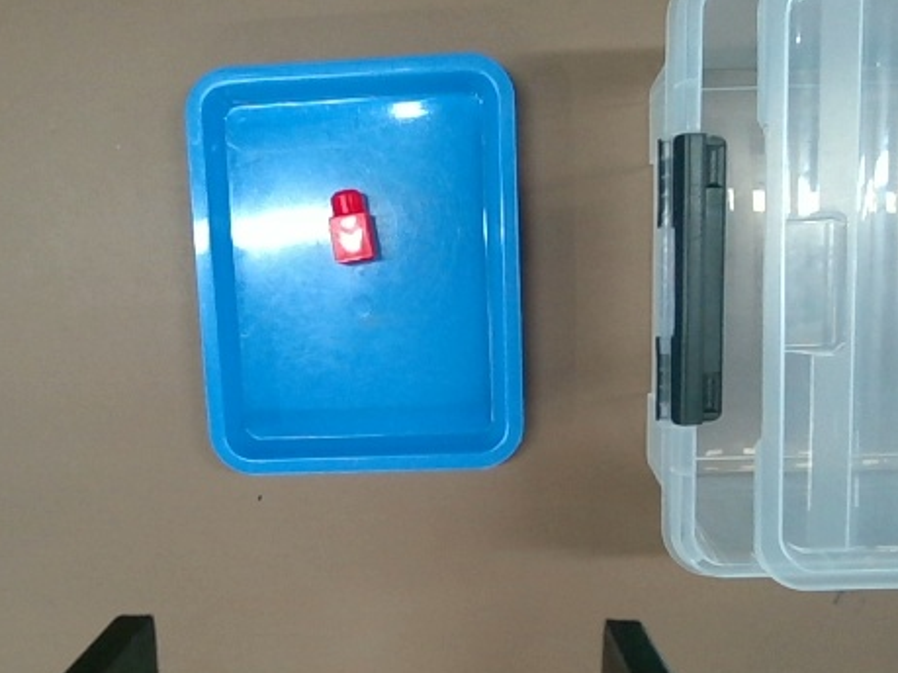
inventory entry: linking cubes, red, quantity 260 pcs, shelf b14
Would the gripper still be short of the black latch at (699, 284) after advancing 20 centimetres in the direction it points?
Yes.

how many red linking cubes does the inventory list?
260 pcs

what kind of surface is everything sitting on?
it's all on a plain brown surface.

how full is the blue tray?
it's nearly empty, with just one small red piece in it.

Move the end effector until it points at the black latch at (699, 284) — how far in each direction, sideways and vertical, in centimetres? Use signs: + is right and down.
(+17.7, -9.3)

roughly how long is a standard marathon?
about 42.2 km

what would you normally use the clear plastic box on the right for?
it's normally used for storing and carrying things.

